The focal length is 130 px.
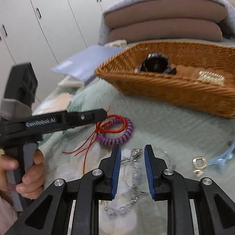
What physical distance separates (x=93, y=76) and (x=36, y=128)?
0.953 feet

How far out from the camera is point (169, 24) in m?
0.431

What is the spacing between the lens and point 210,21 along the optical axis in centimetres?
33.1

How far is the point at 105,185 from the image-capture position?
72 mm

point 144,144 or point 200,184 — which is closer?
point 200,184

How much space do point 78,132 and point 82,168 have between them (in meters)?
0.075

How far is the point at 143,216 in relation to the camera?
0.328 feet

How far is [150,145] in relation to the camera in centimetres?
12.1

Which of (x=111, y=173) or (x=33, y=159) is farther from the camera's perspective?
(x=33, y=159)

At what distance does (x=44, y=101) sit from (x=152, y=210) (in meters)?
0.470

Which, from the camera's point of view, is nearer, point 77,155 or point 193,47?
point 77,155

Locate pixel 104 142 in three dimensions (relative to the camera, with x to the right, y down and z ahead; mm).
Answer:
(-19, 36, 181)

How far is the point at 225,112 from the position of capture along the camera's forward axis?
12.4cm

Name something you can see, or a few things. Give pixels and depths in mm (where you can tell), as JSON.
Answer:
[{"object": "silver buckle", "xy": [198, 164], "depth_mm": 115}, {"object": "black watch", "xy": [155, 64], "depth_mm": 218}, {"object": "light blue strap", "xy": [227, 153], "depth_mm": 98}, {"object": "clear-bead chain bracelet", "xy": [135, 178]}, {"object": "wicker basket", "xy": [175, 93], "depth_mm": 160}]

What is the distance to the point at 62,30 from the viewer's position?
972 millimetres

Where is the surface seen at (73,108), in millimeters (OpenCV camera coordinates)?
(-106, -21, 292)

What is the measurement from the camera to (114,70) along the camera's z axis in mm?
260

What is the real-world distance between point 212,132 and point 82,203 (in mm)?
164
